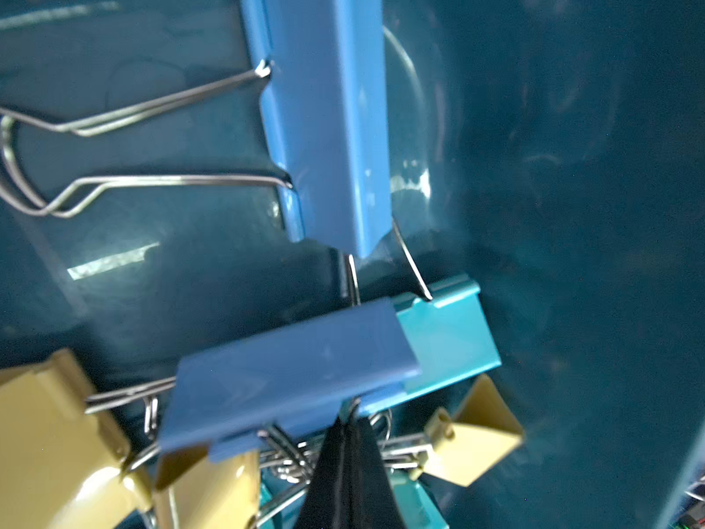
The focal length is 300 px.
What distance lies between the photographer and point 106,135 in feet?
0.196

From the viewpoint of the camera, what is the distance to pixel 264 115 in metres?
0.066

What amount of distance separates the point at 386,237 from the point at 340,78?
45 millimetres

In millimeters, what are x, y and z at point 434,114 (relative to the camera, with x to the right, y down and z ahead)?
(21, -36, 77)

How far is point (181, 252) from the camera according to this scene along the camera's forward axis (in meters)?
0.072

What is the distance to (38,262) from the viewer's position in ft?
0.207

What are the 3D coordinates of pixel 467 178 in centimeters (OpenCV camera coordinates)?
(3.0, -2.1, 7.9)

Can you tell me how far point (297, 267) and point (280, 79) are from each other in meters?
0.043

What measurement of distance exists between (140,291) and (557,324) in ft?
0.330

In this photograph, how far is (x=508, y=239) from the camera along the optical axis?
2.94 inches

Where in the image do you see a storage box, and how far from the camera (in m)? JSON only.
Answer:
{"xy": [577, 183], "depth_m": 0.056}

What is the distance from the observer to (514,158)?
66mm

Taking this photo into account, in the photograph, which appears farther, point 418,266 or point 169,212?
point 418,266

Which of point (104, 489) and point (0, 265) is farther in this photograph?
point (104, 489)

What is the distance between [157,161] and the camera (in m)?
0.064

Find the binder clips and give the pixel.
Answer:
[293,366]

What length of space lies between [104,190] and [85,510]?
0.267 feet

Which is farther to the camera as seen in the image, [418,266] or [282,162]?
[418,266]

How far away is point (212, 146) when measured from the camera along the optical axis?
66 mm
